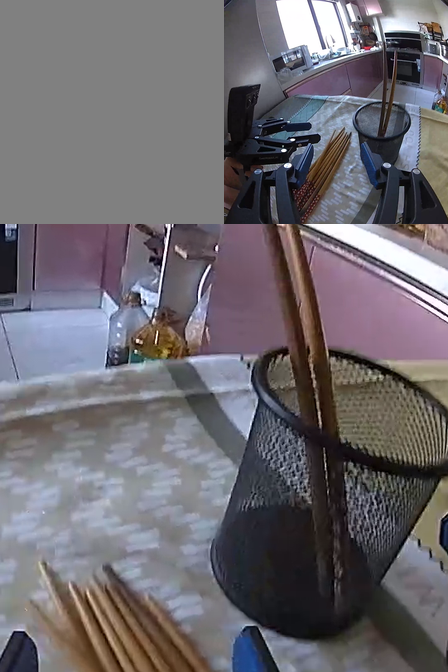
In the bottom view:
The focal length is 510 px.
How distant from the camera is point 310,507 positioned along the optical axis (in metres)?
0.180

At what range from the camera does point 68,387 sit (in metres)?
0.308

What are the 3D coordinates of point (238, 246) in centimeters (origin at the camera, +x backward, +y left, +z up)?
(-129.0, -5.5, 53.6)

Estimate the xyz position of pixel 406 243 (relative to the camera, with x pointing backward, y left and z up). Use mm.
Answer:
(-895, -366, 400)

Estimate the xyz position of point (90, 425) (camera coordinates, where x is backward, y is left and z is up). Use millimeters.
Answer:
(-298, 79, 15)

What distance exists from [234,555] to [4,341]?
2.044 m

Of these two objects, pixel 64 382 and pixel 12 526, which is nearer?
pixel 12 526

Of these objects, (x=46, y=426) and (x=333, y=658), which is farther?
(x=46, y=426)

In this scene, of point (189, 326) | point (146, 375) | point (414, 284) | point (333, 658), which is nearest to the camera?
point (333, 658)

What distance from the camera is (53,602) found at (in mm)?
198

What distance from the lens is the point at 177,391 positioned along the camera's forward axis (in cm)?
34.4

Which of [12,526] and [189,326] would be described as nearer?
[12,526]

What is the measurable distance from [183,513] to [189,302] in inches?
63.26

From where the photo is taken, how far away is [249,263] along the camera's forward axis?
1.267 metres

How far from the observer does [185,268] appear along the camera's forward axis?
172.2 centimetres

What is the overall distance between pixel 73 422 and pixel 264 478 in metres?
0.147

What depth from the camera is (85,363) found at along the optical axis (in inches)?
76.66

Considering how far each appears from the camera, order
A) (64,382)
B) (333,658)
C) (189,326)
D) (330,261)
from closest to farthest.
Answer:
(333,658), (64,382), (330,261), (189,326)

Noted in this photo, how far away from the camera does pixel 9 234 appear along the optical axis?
6.633ft

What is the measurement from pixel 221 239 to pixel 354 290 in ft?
1.872

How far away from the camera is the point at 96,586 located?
21.0cm

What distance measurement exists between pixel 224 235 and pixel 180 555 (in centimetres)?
129.1

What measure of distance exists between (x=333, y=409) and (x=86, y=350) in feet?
6.426
